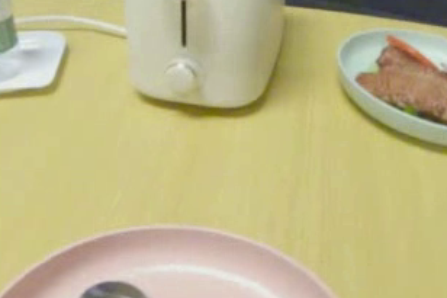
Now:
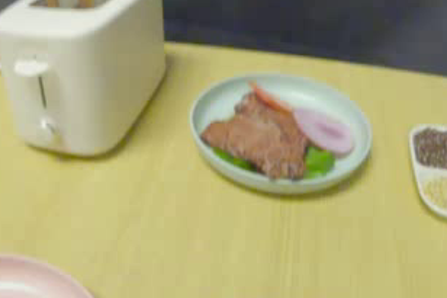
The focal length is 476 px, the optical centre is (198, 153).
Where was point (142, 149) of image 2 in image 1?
[285, 104]
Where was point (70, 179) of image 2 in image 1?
[208, 136]
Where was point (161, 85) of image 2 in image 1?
[284, 40]
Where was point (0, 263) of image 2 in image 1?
[157, 233]
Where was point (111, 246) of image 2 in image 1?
[287, 209]
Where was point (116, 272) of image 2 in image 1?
[304, 239]
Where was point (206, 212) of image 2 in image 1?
[384, 169]
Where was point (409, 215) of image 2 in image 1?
out of view
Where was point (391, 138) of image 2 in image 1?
out of view
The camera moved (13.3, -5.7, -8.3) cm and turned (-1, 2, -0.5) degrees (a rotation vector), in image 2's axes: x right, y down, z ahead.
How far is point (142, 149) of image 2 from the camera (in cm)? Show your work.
Match in image 1: (285, 104)
Lens distortion: too large to triangulate
Depth ≈ 53.9 cm
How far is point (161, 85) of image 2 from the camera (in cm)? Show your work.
Match in image 1: (284, 40)
Lens distortion: too large to triangulate
Depth ≈ 64.8 cm
